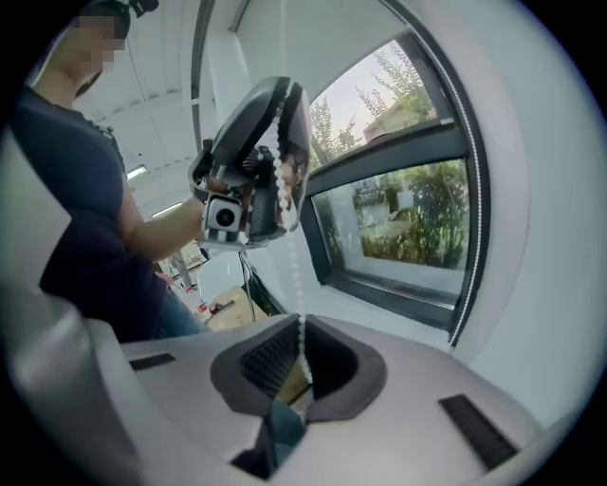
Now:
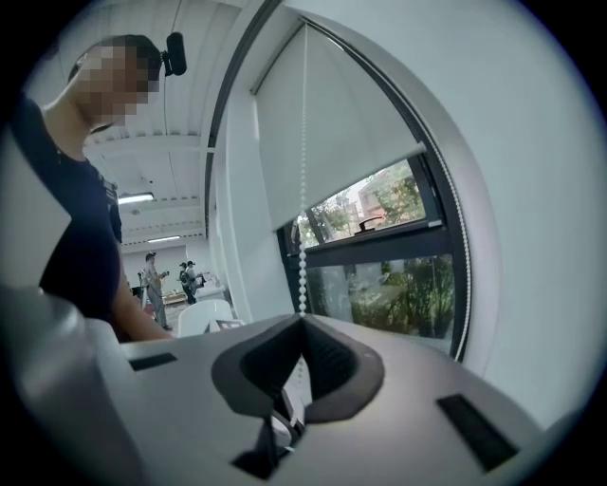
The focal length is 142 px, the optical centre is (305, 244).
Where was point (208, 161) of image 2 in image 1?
[194, 115]
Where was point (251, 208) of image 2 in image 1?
hidden
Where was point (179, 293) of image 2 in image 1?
[195, 258]
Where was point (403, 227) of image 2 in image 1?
[413, 128]
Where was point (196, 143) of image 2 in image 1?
[178, 99]
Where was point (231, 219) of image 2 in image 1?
hidden
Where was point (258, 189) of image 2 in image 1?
hidden
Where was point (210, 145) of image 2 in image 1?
[193, 97]
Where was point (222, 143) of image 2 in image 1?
[206, 91]
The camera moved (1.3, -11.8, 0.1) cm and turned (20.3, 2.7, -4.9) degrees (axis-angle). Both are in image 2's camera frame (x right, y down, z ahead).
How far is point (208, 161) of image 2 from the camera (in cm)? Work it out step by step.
Match in image 1: (194, 115)
Lens distortion: too large to triangulate
Estimated depth ≈ 175.3 cm
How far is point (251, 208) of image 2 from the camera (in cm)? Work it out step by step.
Match in image 1: hidden, so can't triangulate
Estimated depth ≈ 74.9 cm
